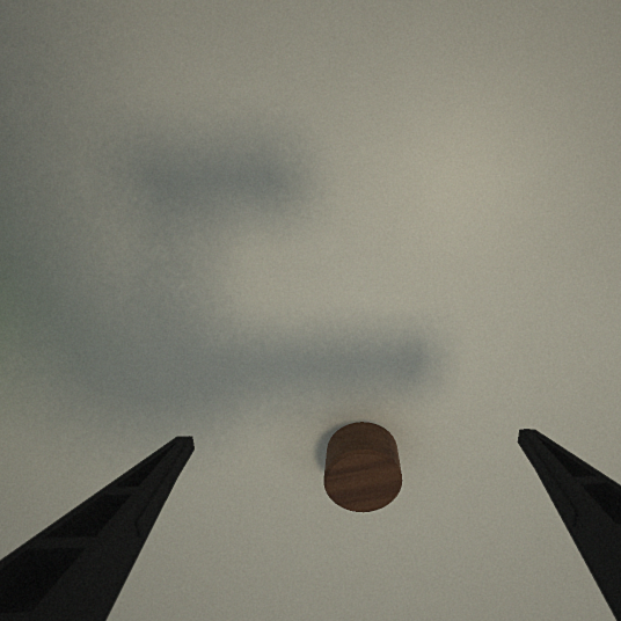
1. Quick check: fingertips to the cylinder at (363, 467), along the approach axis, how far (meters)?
about 0.04 m
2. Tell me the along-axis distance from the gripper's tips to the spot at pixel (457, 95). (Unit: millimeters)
about 65 mm
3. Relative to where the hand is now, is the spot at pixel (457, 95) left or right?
right
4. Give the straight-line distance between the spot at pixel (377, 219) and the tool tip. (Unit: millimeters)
about 89 mm
